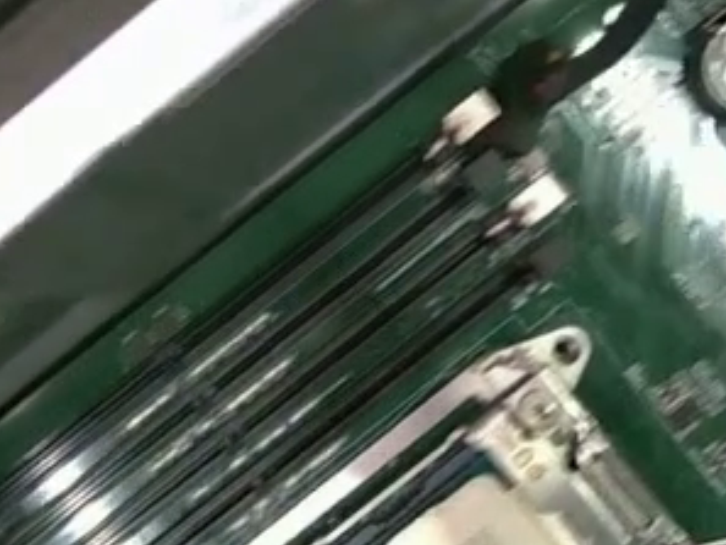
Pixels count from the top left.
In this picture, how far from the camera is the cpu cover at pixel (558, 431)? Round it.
20 cm
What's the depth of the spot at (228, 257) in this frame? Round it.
20 cm
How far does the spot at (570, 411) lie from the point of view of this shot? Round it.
20 cm
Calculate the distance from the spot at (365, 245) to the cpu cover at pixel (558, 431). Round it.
5 cm
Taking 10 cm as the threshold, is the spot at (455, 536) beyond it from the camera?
yes
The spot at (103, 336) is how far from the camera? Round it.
20 cm
